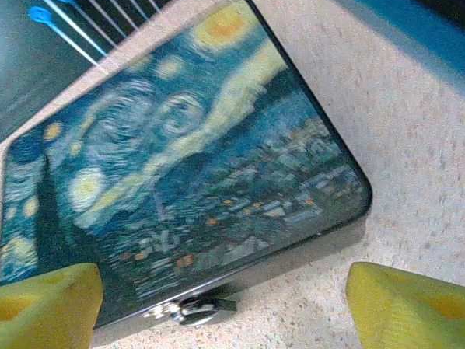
Input: The box @ <187, 162> sits on which side of the fingers, left or right?
Output: left
